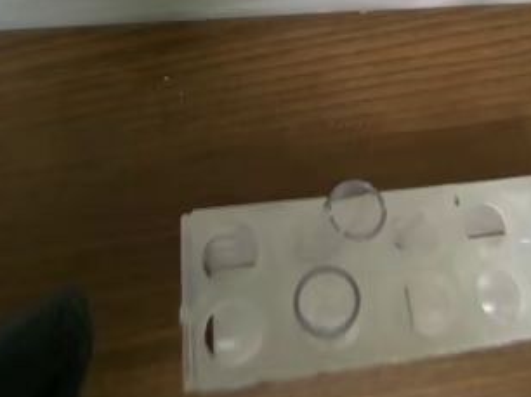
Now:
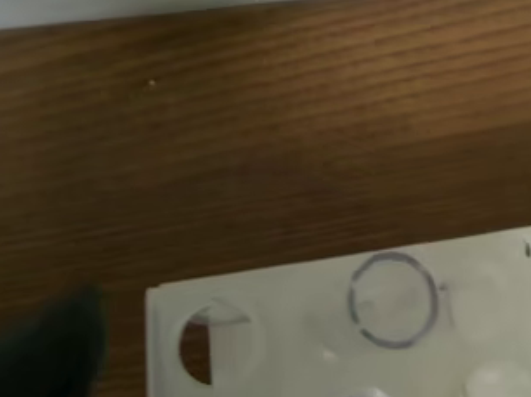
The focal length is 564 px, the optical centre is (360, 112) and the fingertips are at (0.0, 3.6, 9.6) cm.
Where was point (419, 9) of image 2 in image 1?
[393, 27]
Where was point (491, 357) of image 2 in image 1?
[425, 269]
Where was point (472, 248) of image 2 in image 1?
[417, 197]
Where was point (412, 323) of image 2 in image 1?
[368, 220]
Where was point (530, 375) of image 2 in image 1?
[452, 283]
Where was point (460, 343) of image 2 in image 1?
[404, 258]
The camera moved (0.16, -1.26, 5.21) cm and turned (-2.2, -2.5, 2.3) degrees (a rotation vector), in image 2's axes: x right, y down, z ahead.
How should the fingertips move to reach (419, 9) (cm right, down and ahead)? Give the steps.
Same point in image 1: (393, 27)
Lens distortion: small
Without the rotation = (393, 27) rotated by (2.2, 2.5, -2.3) degrees = (414, 3)
Parallax in y = 3 - 9 = -6 px, too small to triangulate
Depth ≈ 27.4 cm
Right of the camera = (x - centre x) · depth / focal length = (419 - 360) · 27.4 / 564 = 2.9 cm
Down from the camera = (y - centre y) · depth / focal length = (9 - 112) · 27.4 / 564 = -5.0 cm
Offset = (right, down, depth) - fingertips = (2.9, -5.0, 27.4) - (0.0, 3.6, 9.6) = (2.9, -8.6, 17.8) cm
Would the fingertips close on that exact spot? no
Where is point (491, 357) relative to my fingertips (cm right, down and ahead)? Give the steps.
Same point in image 1: (425, 269)
Lens distortion: small
Without the rotation = (425, 269) rotated by (2.2, 2.5, -2.3) degrees = (455, 244)
Parallax in y = 244 - 357 = -113 px
Pixels from centre = 244 - 112 = 132 px
Depth = (focal length · move down - pixels from centre · move ahead) / parallax = (564 · (-1.26) - 132 · 5.21) / (-113) = (-710.64 - 687.72) / (-113) = -1398.36 / (-113) = 12.4 cm
Right of the camera = (x - centre x) · depth / focal length = (491 - 360) · 12.4 / 564 = 2.9 cm
Down from the camera = (y - centre y) · depth / focal length = (357 - 112) · 12.4 / 564 = 5.4 cm
Offset = (right, down, depth) - fingertips = (2.9, 5.4, 12.4) - (0.0, 3.6, 9.6) = (2.9, 1.8, 2.8) cm
Would the fingertips close on that exact spot? no
